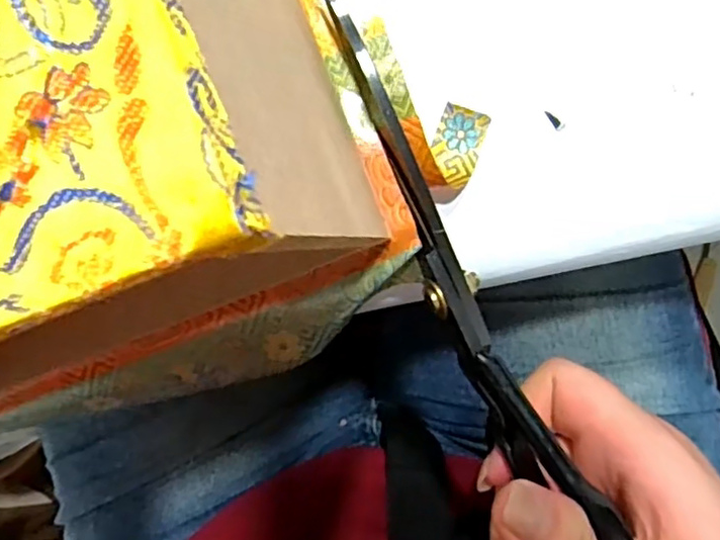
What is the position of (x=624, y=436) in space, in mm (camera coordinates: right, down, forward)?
(88, 55, 209)

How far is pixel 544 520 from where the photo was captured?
0.572 ft

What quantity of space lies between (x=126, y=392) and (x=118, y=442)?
0.573ft

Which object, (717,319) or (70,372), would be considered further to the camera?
(717,319)

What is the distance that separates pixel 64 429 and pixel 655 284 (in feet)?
1.239

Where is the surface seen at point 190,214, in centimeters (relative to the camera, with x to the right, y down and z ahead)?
(-2.1, -0.7, 8.2)

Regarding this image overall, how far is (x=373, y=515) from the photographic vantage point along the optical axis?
0.332 meters

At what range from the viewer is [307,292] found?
9.03 inches

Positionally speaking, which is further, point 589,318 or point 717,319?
point 717,319

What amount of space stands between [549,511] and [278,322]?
110mm

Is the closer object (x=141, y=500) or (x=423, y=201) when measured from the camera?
(x=423, y=201)

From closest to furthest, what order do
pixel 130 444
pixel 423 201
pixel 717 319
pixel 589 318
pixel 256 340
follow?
pixel 423 201 → pixel 256 340 → pixel 589 318 → pixel 130 444 → pixel 717 319

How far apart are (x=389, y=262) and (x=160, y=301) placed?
81 millimetres

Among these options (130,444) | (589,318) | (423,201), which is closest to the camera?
(423,201)

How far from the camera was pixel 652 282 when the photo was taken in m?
0.383

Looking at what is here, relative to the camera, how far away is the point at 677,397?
37.6 cm

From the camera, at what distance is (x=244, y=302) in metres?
0.232

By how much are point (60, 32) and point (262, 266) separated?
147mm

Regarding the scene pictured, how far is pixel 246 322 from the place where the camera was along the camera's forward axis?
0.771 ft

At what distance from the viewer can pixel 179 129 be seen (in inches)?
3.23

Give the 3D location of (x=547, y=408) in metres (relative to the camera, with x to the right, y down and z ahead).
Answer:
(0.069, 0.050, 0.232)

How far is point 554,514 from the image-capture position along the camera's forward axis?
0.175 meters

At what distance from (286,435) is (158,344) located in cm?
20.2
